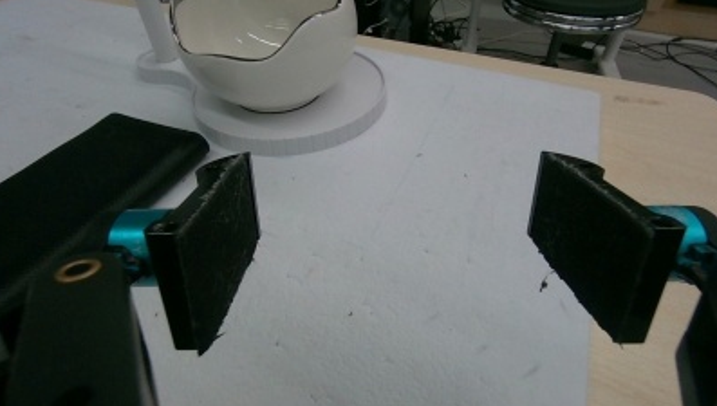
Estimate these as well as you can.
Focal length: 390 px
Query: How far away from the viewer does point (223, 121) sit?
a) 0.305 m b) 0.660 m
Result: a
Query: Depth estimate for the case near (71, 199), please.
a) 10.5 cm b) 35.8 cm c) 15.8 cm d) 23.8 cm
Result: d
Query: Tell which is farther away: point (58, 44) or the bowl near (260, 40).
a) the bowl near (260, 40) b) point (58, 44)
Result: b
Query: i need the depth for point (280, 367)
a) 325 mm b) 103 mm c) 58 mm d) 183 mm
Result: d
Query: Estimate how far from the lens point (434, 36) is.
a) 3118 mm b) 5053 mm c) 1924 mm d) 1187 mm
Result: c
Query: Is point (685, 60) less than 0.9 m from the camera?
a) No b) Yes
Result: a
